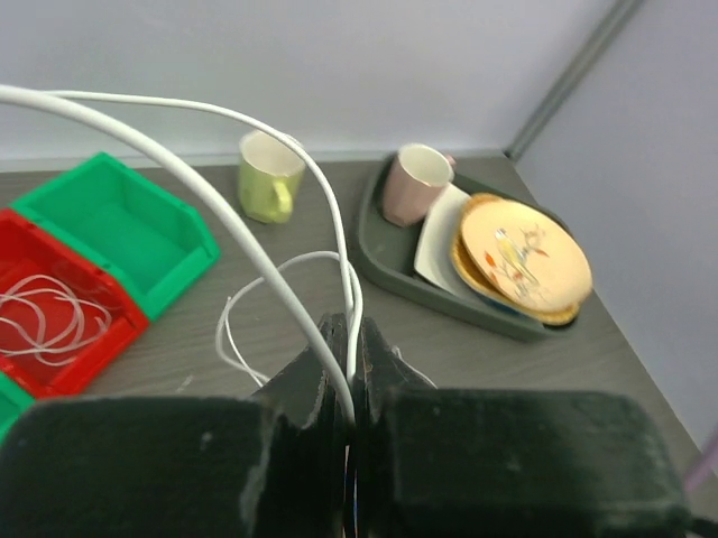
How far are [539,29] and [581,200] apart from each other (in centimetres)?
30.9

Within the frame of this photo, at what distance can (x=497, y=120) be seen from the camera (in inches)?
33.81

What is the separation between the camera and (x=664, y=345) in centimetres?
71.3

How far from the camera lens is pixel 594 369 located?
0.666 m

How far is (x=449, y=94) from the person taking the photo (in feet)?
2.483

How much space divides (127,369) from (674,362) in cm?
79.4

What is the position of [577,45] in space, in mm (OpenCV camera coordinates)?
(376, -392, 755)

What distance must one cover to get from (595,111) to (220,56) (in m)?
0.631

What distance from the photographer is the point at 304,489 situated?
0.177 feet

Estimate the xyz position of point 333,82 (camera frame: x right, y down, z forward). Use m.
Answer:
(-0.039, -0.283, 0.656)

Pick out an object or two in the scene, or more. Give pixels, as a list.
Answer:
- white cable (282, 281)

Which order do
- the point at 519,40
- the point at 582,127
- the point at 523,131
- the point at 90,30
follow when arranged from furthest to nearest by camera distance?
1. the point at 523,131
2. the point at 582,127
3. the point at 519,40
4. the point at 90,30

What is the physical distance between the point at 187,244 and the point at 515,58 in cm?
60.6

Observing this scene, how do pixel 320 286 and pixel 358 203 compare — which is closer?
pixel 320 286

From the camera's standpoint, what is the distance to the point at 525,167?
93.0 centimetres

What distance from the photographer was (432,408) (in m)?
0.034

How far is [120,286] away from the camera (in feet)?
1.467

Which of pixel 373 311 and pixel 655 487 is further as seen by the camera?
pixel 373 311
